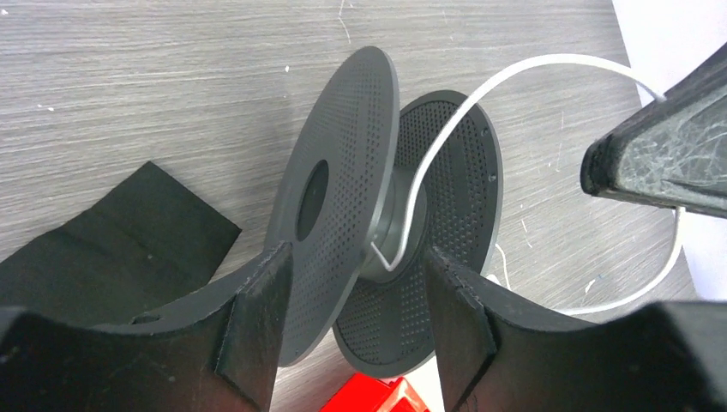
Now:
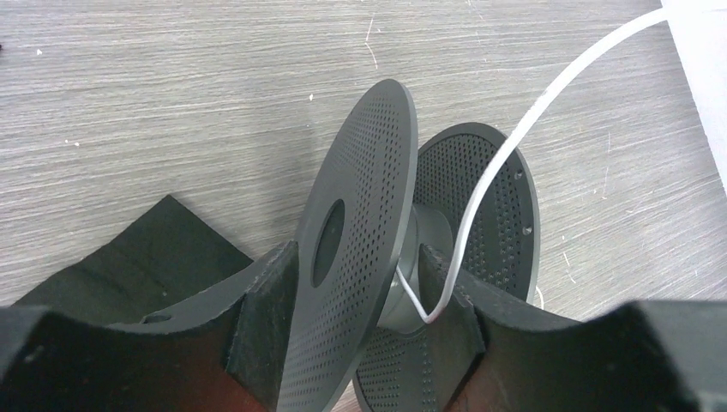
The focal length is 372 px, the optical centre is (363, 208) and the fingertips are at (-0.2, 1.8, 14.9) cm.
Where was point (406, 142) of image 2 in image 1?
[389, 108]
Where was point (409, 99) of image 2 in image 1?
[391, 65]
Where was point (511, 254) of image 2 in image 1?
[478, 200]
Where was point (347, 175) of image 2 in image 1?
[329, 140]
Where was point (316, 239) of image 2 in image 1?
[299, 200]
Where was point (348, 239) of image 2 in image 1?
[332, 203]
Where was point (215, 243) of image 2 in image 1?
[198, 208]
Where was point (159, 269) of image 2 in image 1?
[143, 234]
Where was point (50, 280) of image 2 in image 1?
[31, 244]
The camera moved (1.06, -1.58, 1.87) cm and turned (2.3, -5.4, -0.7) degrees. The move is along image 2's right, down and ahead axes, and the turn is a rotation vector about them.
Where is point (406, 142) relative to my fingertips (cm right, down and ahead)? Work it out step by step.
In image 1: (389, 108)
Lens distortion: small
With the camera's turn undone = (389, 108) rotated by (-2.3, 5.4, 0.7) degrees = (425, 123)
Parallax in x = 425 - 406 = 19 px
Pixels from centre = 425 - 363 = 62 px
Depth = (focal length * move right - pixels from centre * move ahead) / parallax = (372 * 1.06 - 62 * 1.87) / 19 = (394.32 - 115.94) / 19 = 278.38 / 19 = 14.7 cm
Right of the camera = (x - centre x) * depth / focal length = (406 - 363) * 14.7 / 372 = 1.7 cm
Down from the camera = (y - centre y) * depth / focal length = (142 - 208) * 14.7 / 372 = -2.6 cm
From the fingertips = (right, down, depth) - fingertips = (1.7, -2.6, 14.7) - (-0.2, 1.8, 14.9) = (1.9, -4.4, -0.2) cm
Between the fingers? no
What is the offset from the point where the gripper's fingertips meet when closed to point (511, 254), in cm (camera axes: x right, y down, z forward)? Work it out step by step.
In image 1: (478, 200)
Lens distortion: small
With the camera's turn undone = (478, 200) rotated by (-2.3, 5.4, 0.7) degrees = (518, 217)
Parallax in y = 217 - 254 = -37 px
Pixels from centre = 217 - 208 = 9 px
Depth = (focal length * move down - pixels from centre * move ahead) / parallax = (372 * (-1.58) - 9 * 1.87) / (-37) = (-587.76 - 16.83) / (-37) = -604.59 / (-37) = 16.3 cm
Right of the camera = (x - centre x) * depth / focal length = (511 - 363) * 16.3 / 372 = 6.5 cm
Down from the camera = (y - centre y) * depth / focal length = (254 - 208) * 16.3 / 372 = 2.0 cm
From the fingertips = (right, down, depth) - fingertips = (6.5, 2.0, 16.3) - (-0.2, 1.8, 14.9) = (6.7, 0.2, 1.4) cm
Between the fingers? no
